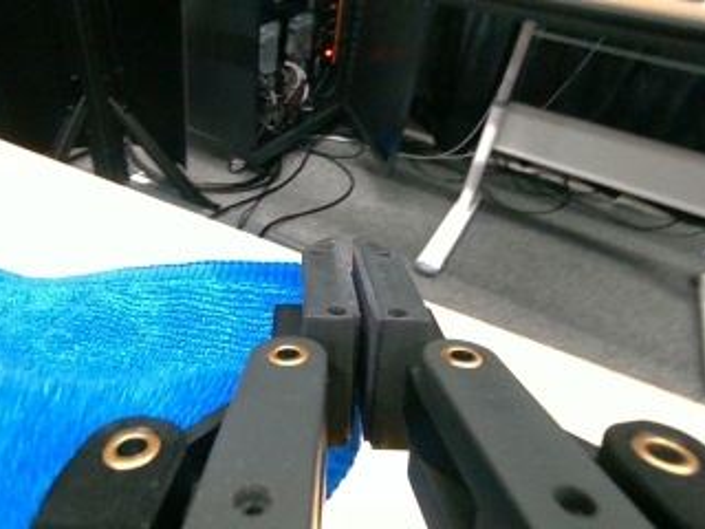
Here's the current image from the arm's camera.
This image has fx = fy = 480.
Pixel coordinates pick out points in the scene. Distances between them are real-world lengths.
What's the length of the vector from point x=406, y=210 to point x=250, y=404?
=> 1.57 m
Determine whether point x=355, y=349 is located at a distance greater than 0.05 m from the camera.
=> yes
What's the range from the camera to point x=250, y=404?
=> 0.06 m
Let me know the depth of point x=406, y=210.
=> 1.60 m
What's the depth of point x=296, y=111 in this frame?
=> 1.73 m
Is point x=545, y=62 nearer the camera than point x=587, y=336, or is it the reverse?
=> point x=587, y=336
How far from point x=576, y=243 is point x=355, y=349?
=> 1.66 m
